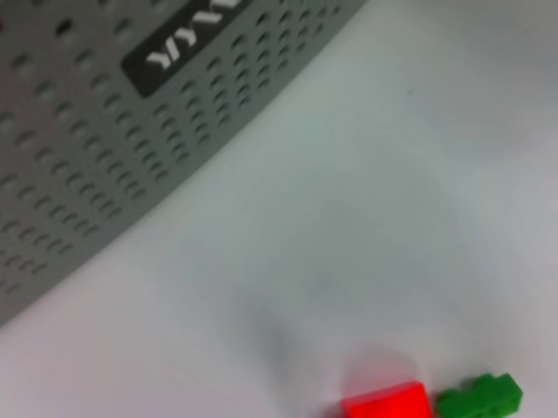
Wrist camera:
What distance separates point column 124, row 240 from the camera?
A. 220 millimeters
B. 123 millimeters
A
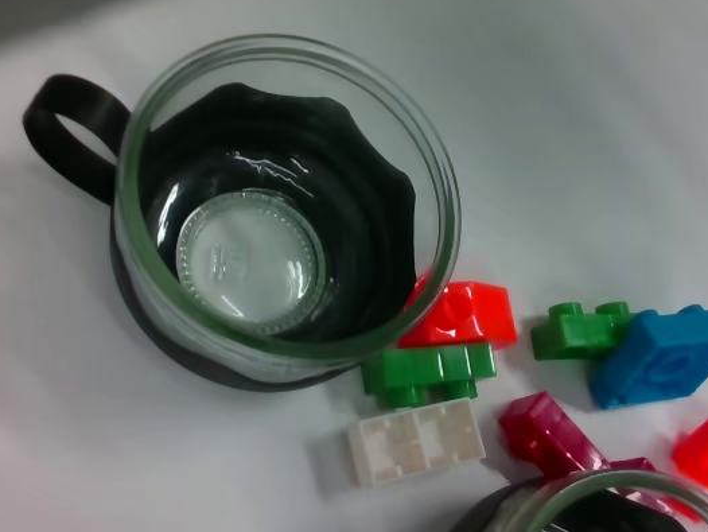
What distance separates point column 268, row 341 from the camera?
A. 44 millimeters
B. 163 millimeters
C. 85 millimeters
B
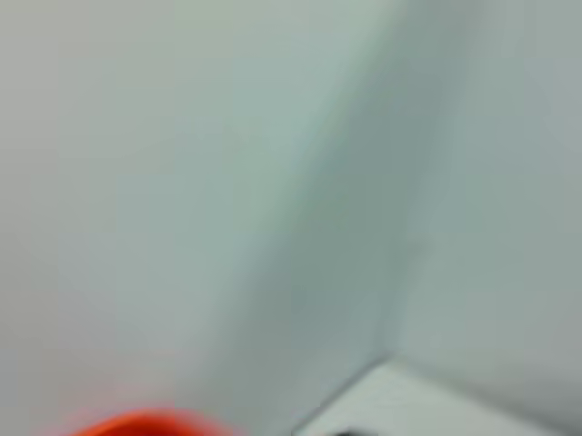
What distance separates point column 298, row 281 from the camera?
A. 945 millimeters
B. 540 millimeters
B
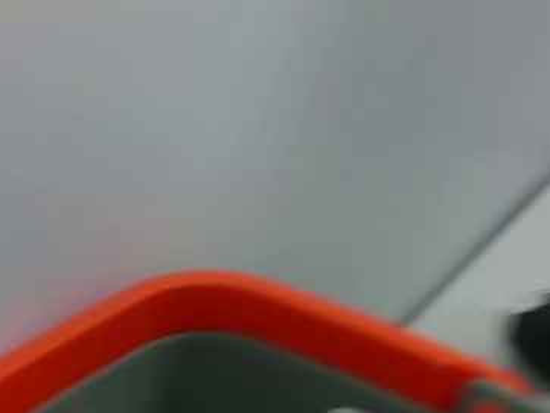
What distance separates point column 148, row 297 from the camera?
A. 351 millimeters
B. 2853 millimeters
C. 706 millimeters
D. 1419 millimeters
A
